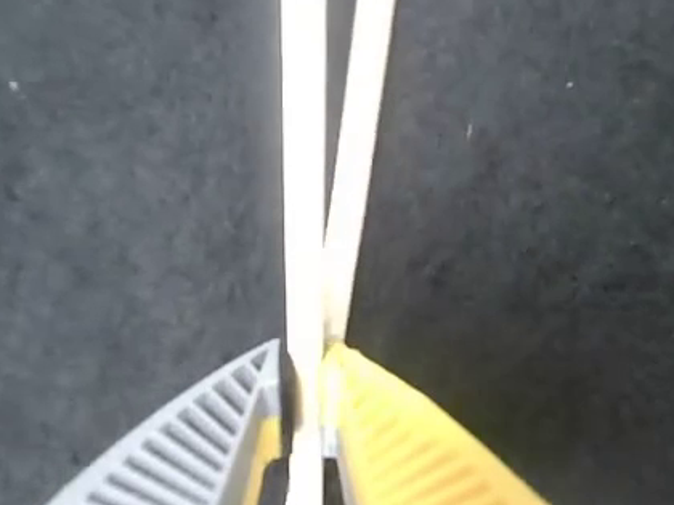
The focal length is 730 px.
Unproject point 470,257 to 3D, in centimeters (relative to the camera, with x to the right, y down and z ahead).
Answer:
(2.2, 0.1, 12.0)

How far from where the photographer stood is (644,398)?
0.419 ft

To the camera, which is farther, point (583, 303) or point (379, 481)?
point (583, 303)

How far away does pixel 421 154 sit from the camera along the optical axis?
116 millimetres

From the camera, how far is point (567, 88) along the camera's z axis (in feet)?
0.37

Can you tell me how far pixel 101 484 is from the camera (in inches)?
3.62

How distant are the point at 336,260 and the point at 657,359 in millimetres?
58

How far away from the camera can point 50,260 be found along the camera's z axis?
0.405 ft

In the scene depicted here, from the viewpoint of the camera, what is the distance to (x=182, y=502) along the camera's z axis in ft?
0.29

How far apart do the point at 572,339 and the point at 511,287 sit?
15 millimetres

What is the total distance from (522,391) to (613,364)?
16mm

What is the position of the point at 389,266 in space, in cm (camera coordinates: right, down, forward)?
(0.9, 0.2, 12.1)

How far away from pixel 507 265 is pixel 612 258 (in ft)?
0.06

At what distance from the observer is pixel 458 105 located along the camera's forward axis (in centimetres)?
11.4

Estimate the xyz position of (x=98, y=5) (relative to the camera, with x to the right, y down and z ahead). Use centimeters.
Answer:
(-3.7, -3.8, 11.2)

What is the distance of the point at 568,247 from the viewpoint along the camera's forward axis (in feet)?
0.39

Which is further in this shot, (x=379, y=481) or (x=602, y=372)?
(x=602, y=372)

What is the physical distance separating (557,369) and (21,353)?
93 millimetres

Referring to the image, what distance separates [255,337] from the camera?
0.410 feet
